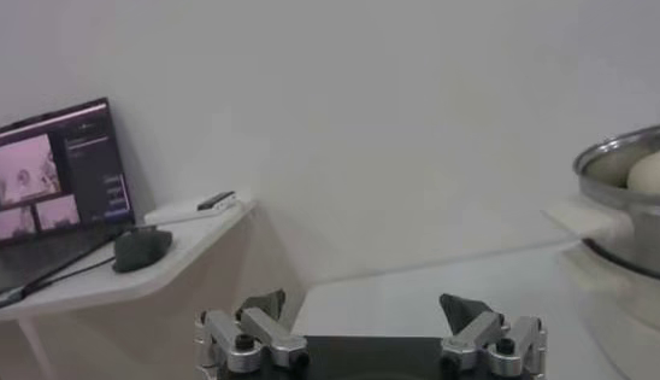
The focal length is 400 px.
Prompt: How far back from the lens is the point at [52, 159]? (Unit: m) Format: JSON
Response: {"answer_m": 0.833}

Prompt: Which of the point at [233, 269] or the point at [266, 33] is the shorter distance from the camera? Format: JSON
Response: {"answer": "point at [266, 33]"}

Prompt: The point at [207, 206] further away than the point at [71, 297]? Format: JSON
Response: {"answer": true}

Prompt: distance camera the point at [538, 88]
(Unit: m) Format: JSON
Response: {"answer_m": 0.645}

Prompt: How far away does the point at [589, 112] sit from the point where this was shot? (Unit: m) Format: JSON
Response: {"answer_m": 0.638}

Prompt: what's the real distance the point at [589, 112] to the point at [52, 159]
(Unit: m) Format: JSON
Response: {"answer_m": 1.020}

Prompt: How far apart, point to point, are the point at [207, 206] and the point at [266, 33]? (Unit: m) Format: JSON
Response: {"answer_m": 0.323}

